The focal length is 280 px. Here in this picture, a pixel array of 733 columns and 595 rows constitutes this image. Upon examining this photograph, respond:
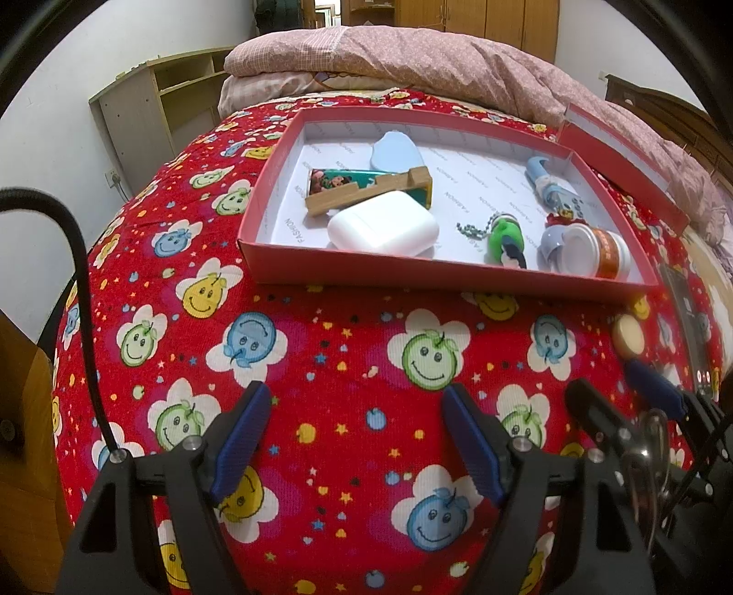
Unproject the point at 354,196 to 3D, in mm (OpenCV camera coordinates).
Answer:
(0, -68, 153)

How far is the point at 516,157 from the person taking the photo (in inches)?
8.43

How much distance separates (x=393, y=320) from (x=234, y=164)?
197 mm

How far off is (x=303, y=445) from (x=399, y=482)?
1.70 inches

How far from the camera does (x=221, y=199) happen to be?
0.581 ft

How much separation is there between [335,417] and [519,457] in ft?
0.247

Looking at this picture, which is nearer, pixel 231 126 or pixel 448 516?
pixel 448 516

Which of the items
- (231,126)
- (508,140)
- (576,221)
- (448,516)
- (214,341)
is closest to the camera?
(448,516)

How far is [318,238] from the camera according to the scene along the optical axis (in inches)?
6.26

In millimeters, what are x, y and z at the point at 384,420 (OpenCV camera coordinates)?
(12, 45, 112)

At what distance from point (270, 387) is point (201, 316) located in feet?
0.188

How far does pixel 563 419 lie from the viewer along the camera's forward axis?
107mm

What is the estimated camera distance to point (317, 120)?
207mm

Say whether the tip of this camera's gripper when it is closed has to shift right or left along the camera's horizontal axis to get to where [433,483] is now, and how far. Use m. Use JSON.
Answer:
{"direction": "right", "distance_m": 0.033}

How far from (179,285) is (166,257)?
1.21 inches

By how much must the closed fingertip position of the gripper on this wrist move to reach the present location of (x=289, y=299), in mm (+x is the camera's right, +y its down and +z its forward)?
(-33, -42, 10)

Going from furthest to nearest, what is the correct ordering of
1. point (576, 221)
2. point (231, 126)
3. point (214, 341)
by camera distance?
point (231, 126) → point (576, 221) → point (214, 341)

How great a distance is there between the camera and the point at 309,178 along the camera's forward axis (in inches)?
6.50

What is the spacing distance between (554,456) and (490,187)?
0.198m

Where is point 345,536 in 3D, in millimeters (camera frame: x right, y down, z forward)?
(-4, 91, 88)

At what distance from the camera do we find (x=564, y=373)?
119 millimetres

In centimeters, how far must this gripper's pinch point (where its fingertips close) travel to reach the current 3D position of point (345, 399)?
1.4

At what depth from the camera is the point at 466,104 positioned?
488 mm

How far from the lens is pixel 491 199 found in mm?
181

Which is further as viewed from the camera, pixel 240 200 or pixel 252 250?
pixel 240 200

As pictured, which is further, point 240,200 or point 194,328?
point 240,200

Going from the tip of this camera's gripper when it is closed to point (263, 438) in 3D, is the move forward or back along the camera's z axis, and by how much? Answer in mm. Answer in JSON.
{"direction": "back", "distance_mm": 21}
